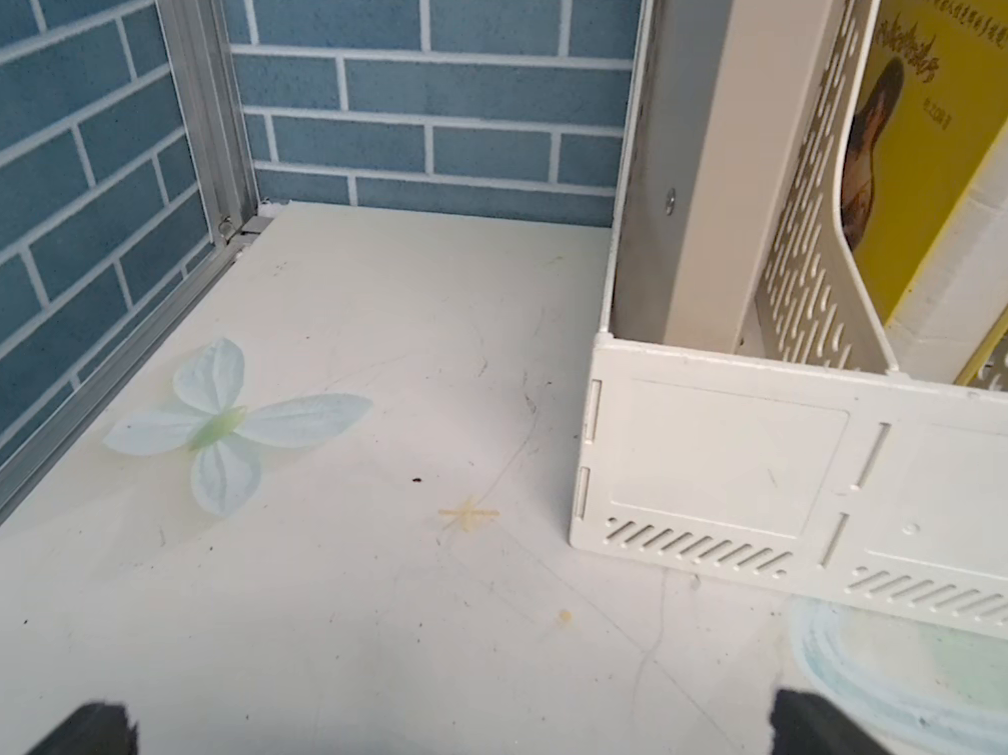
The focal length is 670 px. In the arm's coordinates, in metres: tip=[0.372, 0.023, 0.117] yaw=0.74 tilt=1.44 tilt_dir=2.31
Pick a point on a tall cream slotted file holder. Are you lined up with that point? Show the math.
Tall cream slotted file holder: pixel (966, 514)
Going straight down, the gripper lands: below the image
Offset right in the image ≈ 0.154 m
Offset up in the image ≈ 0.084 m
Image right, in the arm's axes = (cos(yaw), sin(yaw)) = (cos(0.74), sin(0.74)) = (0.738, 0.674)
Image up, in the arm's axes = (-sin(yaw), cos(yaw)) = (-0.674, 0.738)
Move = offset right * image right + offset up * image up = 0.154 * (0.738, 0.674) + 0.084 * (-0.674, 0.738) = (0.057, 0.166) m
Goal = tip + move = (0.372, 0.023) + (0.057, 0.166) = (0.429, 0.189) m
Distance to move = sqrt(0.057^2 + 0.166^2) = 0.176 m
Lined up (within 0.02 m)? 0.176 >= 0.02, so no
